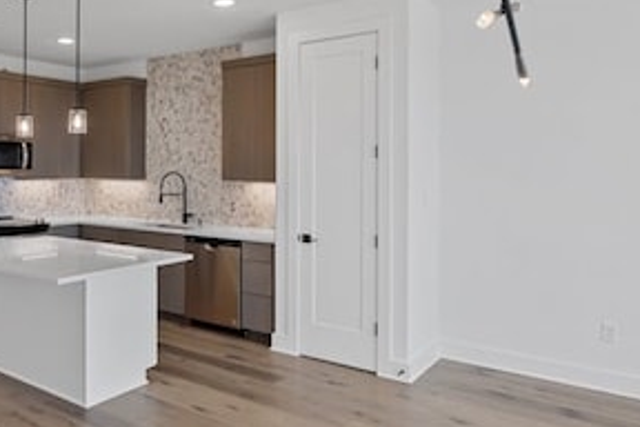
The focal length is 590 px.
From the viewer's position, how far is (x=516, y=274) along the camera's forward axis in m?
4.72

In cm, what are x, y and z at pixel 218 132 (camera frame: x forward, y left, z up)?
(571, 102, 80)

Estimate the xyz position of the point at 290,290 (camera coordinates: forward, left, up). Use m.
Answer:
(4.73, 0.28, -0.58)

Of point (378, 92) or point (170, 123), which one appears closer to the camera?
point (378, 92)

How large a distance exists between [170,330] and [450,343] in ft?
7.37

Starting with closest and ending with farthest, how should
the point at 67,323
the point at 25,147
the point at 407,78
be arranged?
the point at 67,323 < the point at 407,78 < the point at 25,147

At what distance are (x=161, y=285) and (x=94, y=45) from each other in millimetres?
2410

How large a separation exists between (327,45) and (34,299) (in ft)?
8.97

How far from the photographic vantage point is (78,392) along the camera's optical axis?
3.40 m

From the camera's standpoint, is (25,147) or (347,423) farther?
(25,147)

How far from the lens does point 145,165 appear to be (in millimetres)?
6149

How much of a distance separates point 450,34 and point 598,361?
242 centimetres

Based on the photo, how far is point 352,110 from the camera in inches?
172

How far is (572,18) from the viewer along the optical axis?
4.40 meters

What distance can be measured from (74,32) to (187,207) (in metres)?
2.08

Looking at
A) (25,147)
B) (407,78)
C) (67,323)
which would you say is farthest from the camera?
(25,147)

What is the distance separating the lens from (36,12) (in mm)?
4084

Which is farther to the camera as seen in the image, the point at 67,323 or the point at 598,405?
the point at 598,405

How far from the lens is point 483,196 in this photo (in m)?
4.77

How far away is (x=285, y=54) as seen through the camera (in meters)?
4.57

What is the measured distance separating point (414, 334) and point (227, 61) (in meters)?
2.67

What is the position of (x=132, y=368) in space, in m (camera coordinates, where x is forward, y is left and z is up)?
(3.73, 1.22, -1.00)

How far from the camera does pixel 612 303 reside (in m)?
4.47
